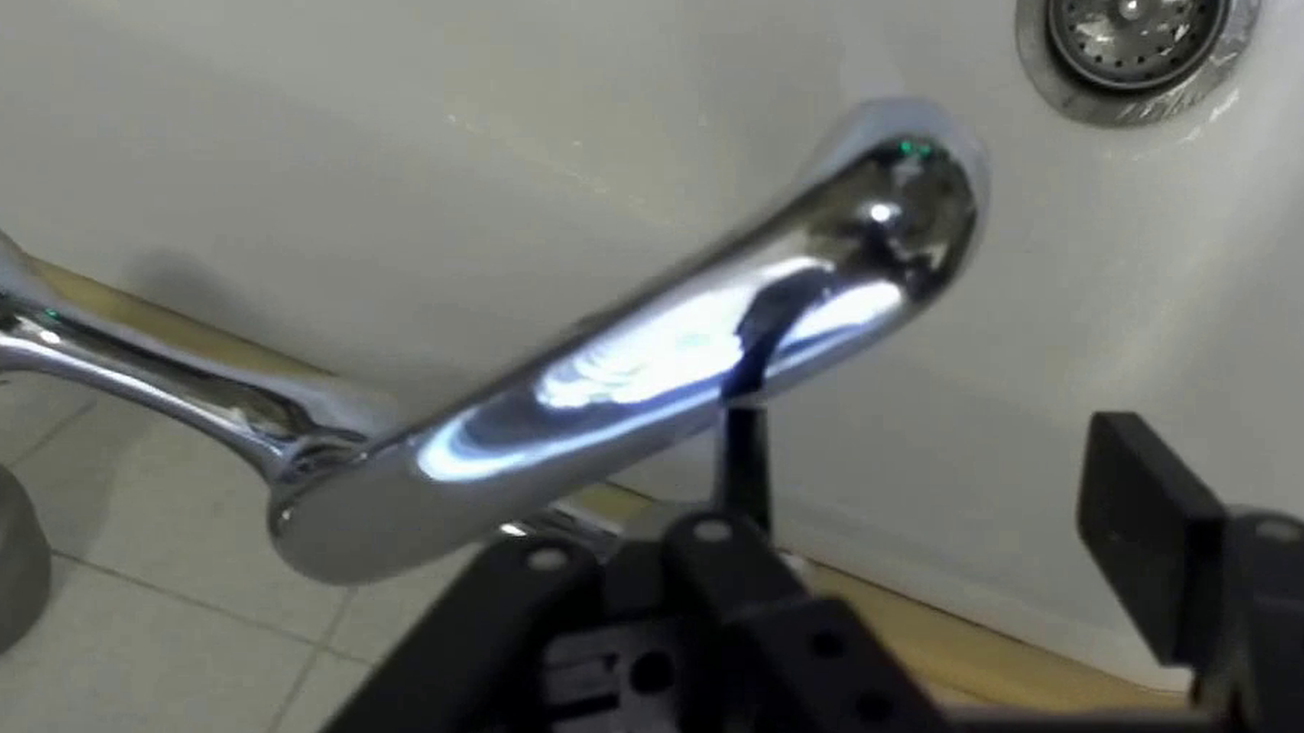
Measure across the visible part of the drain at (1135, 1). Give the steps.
Actual size ≈ 11.3 cm
Endpoints: (1018, 1), (1258, 1)
Size in pixels = 1258 - 1018 = 240 px
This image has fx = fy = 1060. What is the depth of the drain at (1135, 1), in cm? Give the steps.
Distance from the camera = focal length · actual size / size in pixels = 1060 · 11.3 / 240 = 49.9 cm
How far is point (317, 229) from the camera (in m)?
0.455
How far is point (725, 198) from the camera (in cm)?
54.3
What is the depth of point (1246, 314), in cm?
53.2
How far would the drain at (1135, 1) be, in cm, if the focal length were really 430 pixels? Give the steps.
Distance from the camera = focal length · actual size / size in pixels = 430 · 11.3 / 240 = 20.2 cm
